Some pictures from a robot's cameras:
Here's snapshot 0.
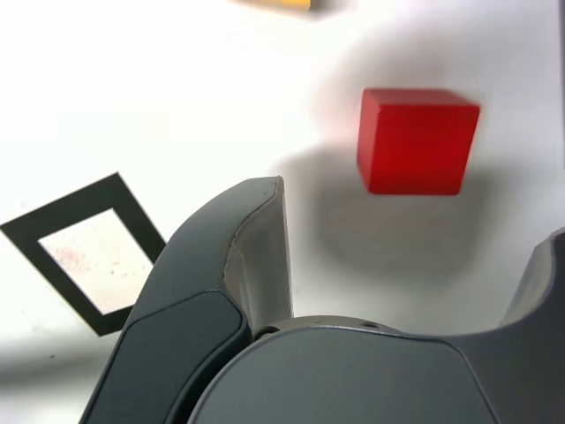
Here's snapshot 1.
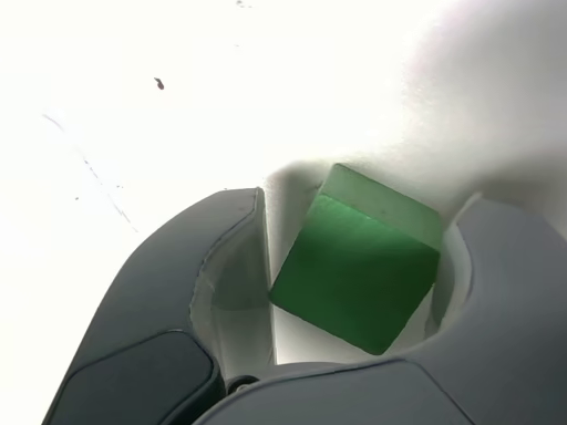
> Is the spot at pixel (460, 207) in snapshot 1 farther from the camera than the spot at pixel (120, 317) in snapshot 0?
no
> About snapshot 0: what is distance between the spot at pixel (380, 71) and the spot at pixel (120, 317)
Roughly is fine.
24 centimeters
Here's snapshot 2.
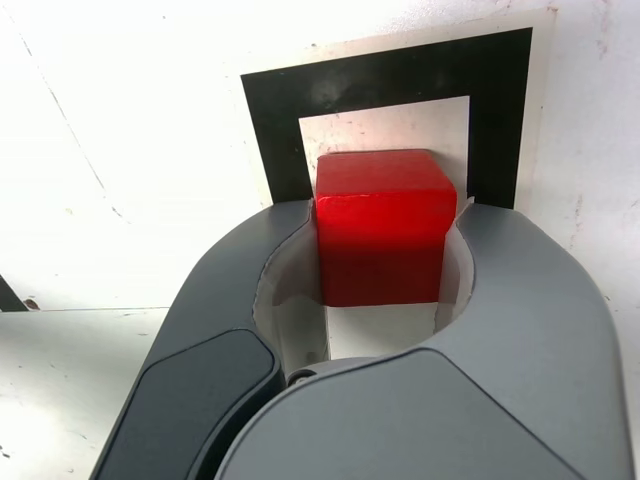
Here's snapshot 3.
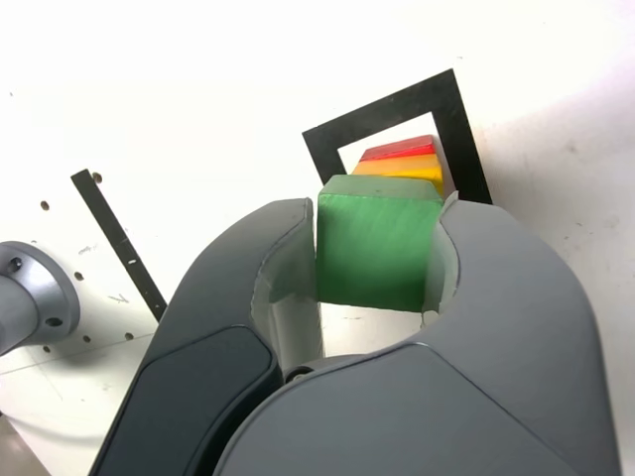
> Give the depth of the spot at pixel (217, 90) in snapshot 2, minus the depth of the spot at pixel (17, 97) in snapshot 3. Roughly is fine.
-15 centimeters
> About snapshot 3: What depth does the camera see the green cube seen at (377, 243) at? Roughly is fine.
11 centimeters
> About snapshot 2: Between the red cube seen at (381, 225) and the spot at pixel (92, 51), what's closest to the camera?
the red cube seen at (381, 225)
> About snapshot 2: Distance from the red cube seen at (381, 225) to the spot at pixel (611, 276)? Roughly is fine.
12 centimeters
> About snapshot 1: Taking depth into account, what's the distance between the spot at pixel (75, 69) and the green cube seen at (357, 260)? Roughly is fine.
13 centimeters
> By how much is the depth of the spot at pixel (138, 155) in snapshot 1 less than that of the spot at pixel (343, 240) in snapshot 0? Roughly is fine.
4 centimeters
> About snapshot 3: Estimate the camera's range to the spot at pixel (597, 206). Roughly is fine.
23 centimeters
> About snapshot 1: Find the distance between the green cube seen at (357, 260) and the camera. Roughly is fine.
12 centimeters
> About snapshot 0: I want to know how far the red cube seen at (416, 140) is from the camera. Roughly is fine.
14 centimeters
